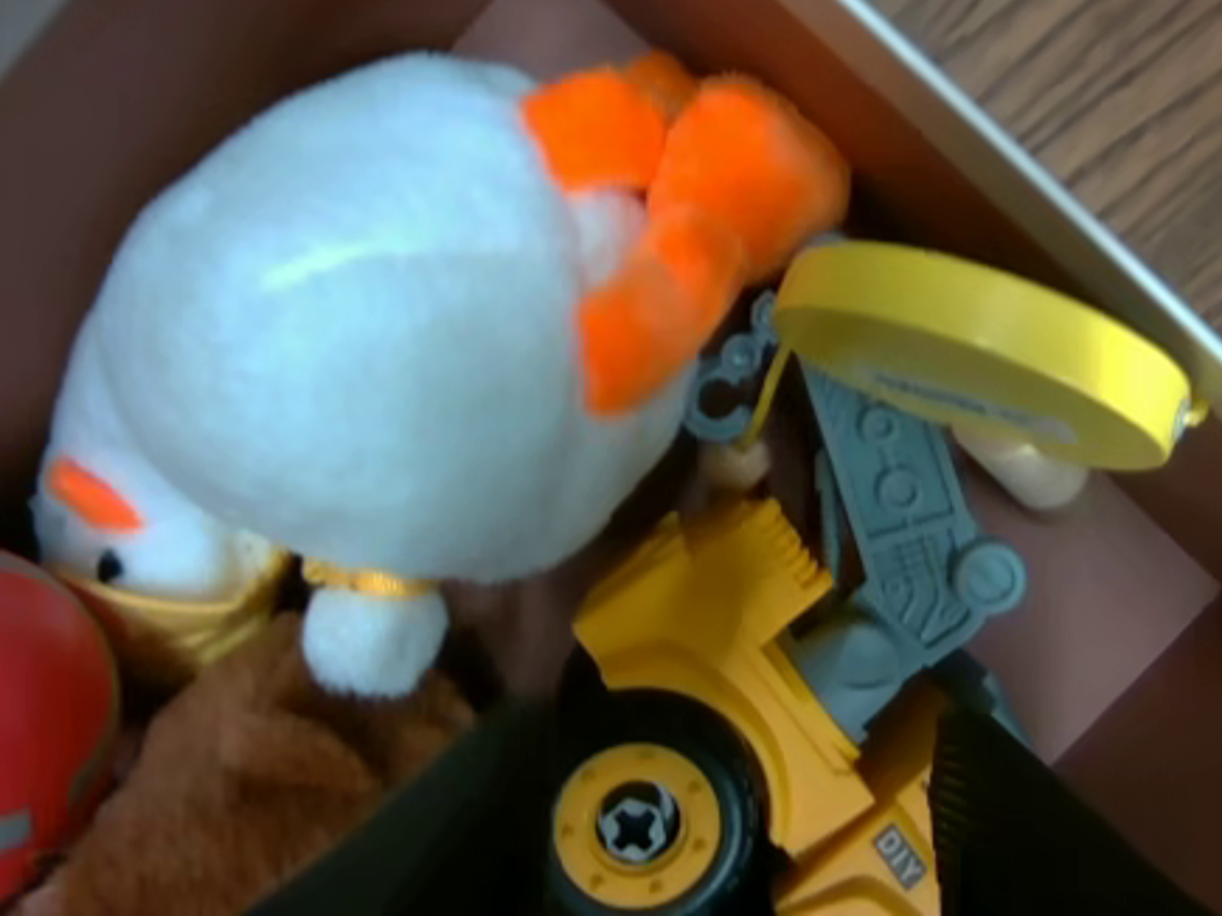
Question: Looking at the white duck plush, how wide is it? Tell me briefly.
Answer: Roughly 0.072 m.

Question: What's the range from the camera to the white duck plush? Tell me briefly.
Answer: 0.111 m.

Question: How far from the camera would you say the brown toy is? Tell me briefly.
Answer: Roughly 0.127 m.

